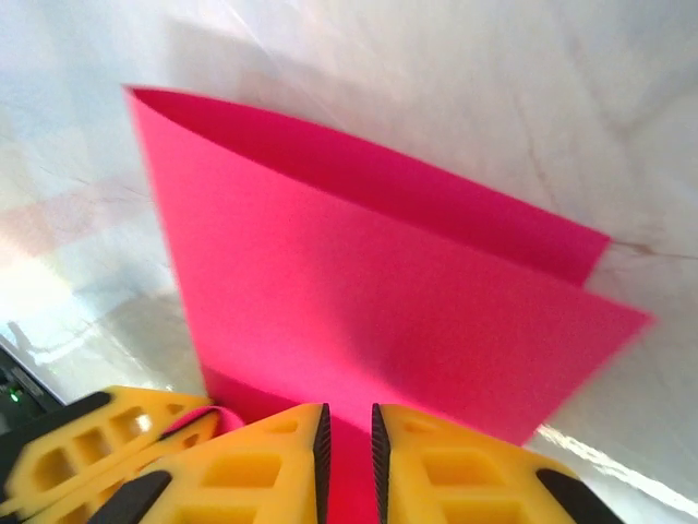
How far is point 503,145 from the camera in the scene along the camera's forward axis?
0.207ft

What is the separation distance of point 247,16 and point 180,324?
0.111 metres

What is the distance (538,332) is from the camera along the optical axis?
71 mm

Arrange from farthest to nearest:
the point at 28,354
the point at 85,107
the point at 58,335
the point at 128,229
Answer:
the point at 28,354 > the point at 58,335 > the point at 128,229 > the point at 85,107

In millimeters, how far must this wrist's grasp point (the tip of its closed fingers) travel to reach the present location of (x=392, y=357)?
17

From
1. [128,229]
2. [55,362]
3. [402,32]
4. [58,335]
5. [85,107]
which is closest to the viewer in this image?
[402,32]

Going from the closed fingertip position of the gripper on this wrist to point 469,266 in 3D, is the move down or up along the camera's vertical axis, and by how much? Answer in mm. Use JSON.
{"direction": "up", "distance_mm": 35}

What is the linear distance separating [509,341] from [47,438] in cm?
14.1

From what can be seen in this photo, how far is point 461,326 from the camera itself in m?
0.079

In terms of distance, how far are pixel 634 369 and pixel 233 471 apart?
6.7cm

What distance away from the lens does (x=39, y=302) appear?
25.7cm

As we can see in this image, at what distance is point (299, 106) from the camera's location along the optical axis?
81 millimetres

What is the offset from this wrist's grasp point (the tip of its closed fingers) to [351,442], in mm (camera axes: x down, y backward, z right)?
(15, -26, 1)

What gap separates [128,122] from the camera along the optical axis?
11.6 centimetres

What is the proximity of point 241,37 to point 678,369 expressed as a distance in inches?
3.64

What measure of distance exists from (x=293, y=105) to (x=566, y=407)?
75mm

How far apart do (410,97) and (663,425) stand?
0.066 m

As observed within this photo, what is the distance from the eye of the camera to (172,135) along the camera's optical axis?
95 mm

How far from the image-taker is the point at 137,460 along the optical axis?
0.459ft

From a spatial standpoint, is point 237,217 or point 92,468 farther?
point 92,468

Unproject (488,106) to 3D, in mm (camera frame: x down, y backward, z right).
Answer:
(-23, -62, 21)

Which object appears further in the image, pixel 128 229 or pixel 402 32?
pixel 128 229

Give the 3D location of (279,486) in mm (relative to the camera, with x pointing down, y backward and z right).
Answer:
(31, -60, -9)

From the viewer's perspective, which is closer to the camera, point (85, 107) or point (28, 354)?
point (85, 107)

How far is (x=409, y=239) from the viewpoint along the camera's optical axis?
0.076m

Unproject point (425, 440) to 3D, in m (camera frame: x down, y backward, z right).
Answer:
(0.030, -0.072, 0.014)

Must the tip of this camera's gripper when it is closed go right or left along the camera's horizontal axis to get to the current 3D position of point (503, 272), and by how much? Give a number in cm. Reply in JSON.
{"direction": "right", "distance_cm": 2.4}
